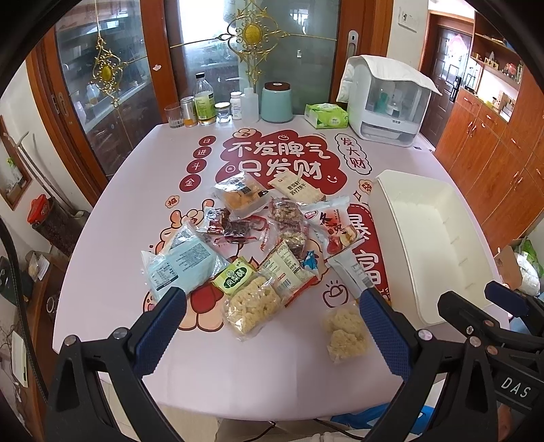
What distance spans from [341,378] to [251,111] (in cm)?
76.5

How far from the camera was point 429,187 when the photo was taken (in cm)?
39.1

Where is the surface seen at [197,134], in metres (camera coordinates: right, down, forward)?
(-0.248, -0.328, 0.627)

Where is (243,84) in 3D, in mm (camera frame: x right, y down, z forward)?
(-98, -539, 629)

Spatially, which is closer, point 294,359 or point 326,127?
point 294,359

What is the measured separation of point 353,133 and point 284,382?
0.736 m

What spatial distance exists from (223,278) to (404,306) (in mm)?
288

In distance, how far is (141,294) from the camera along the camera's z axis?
1.025 ft

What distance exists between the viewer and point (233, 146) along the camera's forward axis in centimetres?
57.1

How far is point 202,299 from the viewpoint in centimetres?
31.5

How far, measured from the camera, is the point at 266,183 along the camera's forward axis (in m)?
0.473

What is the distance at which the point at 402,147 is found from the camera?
0.614 metres

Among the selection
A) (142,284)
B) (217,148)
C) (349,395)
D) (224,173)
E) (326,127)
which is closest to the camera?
(349,395)

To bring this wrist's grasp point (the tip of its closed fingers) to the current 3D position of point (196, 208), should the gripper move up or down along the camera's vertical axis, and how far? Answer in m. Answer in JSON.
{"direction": "up", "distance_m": 0.082}

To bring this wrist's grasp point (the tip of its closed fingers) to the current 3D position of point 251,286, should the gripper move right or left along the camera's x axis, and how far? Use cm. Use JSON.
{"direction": "left", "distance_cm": 2.8}

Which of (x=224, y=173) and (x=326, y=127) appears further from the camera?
(x=326, y=127)

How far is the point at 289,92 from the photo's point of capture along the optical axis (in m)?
0.582

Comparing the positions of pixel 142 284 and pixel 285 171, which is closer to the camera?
pixel 142 284

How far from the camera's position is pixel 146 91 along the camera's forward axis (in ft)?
4.785

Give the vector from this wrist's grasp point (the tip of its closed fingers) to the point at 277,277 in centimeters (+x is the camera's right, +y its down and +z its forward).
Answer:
(1.1, 3.7, 18.3)

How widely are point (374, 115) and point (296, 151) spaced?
287 millimetres

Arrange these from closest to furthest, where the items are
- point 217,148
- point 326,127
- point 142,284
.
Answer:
1. point 142,284
2. point 217,148
3. point 326,127

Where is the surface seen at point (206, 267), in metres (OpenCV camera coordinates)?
(-0.104, 0.060, 0.324)

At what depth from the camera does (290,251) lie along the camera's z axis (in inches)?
12.44

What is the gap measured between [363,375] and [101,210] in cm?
69.2

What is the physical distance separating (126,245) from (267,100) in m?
0.597

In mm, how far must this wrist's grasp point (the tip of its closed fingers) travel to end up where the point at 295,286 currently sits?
178
